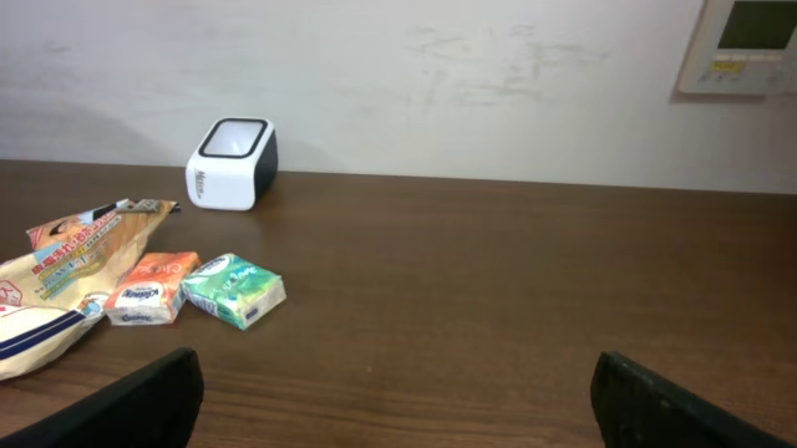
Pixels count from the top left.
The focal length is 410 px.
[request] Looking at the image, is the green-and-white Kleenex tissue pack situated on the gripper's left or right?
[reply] left
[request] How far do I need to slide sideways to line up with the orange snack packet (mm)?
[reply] left 208
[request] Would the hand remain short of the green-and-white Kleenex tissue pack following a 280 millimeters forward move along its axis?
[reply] No
